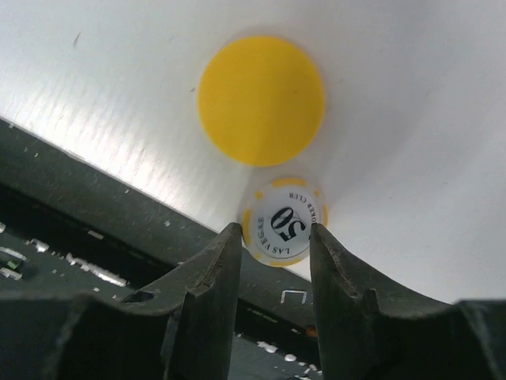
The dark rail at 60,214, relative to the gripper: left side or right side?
left

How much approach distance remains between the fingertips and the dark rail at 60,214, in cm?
1.1

